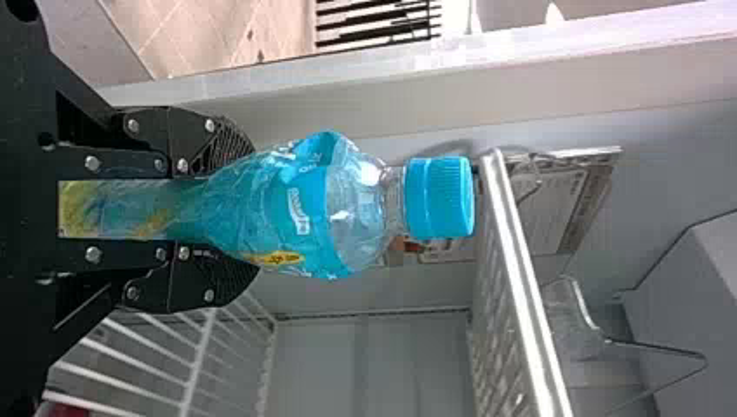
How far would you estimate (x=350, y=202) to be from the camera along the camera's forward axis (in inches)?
4.52

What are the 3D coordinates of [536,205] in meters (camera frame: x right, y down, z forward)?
(0.144, -0.001, 0.335)

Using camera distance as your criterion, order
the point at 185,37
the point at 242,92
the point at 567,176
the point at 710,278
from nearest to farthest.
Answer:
the point at 242,92, the point at 567,176, the point at 710,278, the point at 185,37

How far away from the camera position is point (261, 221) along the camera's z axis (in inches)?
4.63

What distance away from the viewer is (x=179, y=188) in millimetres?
137

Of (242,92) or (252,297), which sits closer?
(242,92)

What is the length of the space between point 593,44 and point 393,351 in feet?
1.440

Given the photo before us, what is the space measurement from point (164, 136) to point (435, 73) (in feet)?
0.547

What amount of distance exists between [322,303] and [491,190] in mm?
343

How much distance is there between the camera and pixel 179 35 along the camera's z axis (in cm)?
123.3

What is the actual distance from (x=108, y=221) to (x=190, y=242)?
0.040 metres

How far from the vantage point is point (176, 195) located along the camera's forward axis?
137mm

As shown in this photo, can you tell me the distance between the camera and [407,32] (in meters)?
3.357

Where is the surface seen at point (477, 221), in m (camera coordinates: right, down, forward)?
(0.096, 0.014, 0.355)

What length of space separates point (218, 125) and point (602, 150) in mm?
266

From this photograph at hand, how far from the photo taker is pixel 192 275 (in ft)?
0.444

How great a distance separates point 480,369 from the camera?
1.434 feet

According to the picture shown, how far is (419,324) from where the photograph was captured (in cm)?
53.7

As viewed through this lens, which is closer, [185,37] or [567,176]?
[567,176]

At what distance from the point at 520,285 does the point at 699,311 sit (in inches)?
11.22

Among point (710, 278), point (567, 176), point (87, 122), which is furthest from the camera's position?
point (710, 278)

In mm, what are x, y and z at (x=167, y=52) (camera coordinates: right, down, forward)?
(-643, -479, 1165)

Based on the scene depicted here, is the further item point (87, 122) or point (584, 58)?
point (584, 58)
